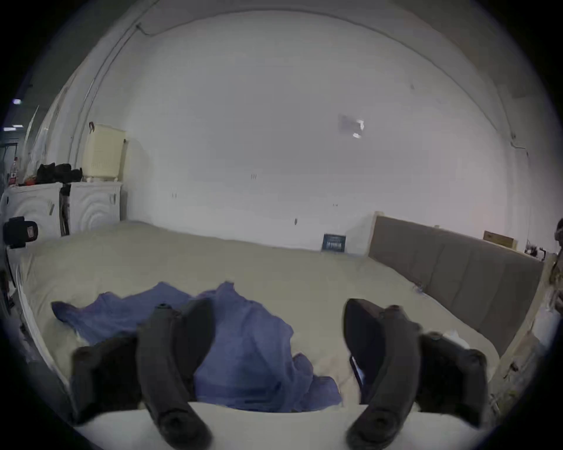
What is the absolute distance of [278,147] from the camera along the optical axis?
1.103 metres

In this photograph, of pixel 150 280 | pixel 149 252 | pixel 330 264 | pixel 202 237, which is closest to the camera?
pixel 150 280

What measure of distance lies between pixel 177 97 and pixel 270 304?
1600 millimetres

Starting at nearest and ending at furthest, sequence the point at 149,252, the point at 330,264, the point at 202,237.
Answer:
the point at 149,252
the point at 330,264
the point at 202,237

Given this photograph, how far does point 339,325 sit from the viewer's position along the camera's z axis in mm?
411

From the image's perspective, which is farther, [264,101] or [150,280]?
[264,101]

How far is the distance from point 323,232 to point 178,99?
5.281ft

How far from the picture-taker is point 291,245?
3.984ft

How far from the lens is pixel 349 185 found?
120.0 cm

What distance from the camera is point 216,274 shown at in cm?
62.6

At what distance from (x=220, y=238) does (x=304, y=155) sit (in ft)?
2.786

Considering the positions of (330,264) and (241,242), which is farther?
(241,242)

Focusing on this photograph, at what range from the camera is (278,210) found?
116.8 centimetres

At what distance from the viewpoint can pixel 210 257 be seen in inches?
30.87

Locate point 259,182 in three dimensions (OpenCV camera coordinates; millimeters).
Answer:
(-156, -299, 1124)

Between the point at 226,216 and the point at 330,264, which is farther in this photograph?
the point at 226,216

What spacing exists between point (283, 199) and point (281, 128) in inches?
21.03

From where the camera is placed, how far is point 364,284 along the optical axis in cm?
68.2

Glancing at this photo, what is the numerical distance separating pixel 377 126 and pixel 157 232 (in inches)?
79.44

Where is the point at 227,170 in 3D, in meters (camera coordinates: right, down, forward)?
(-0.377, -0.384, 1.083)

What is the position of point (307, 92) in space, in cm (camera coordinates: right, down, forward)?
(20.9, -106.4, 105.1)

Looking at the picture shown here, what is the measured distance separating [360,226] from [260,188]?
0.834 metres

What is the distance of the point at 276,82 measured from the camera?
1.007 m
